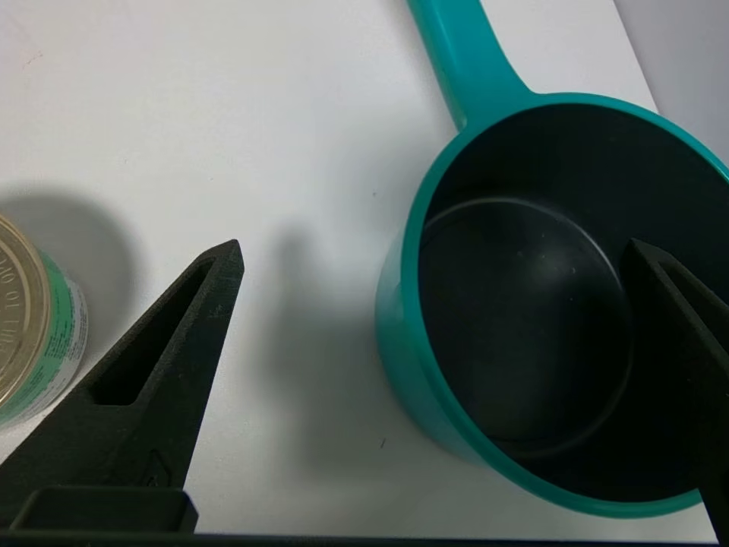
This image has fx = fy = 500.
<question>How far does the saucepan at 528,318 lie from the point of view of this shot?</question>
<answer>The camera is 205 mm from the saucepan at 528,318.</answer>
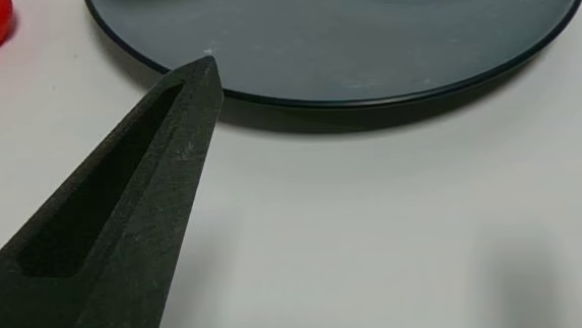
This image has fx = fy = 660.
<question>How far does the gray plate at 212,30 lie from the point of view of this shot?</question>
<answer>The camera is 277 mm from the gray plate at 212,30.</answer>
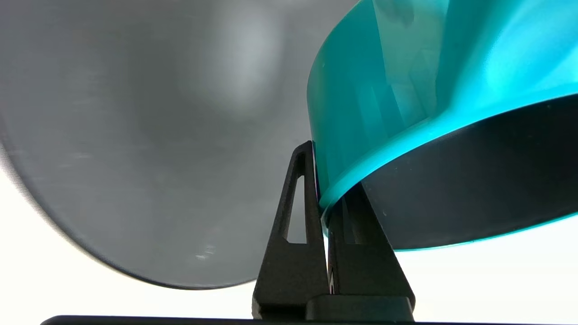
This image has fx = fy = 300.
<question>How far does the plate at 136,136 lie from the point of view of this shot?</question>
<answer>The camera is 132 mm from the plate at 136,136.</answer>
